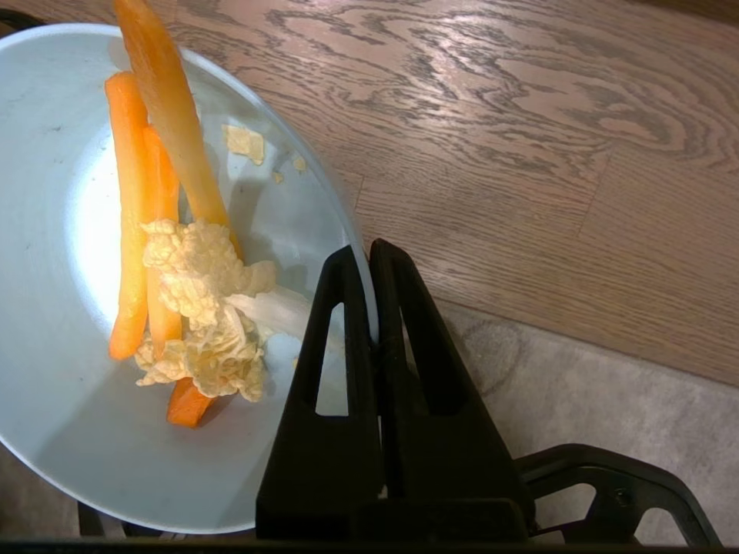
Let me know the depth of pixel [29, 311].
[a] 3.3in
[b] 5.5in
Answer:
b
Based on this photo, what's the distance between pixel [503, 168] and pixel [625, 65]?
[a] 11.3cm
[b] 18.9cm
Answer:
b
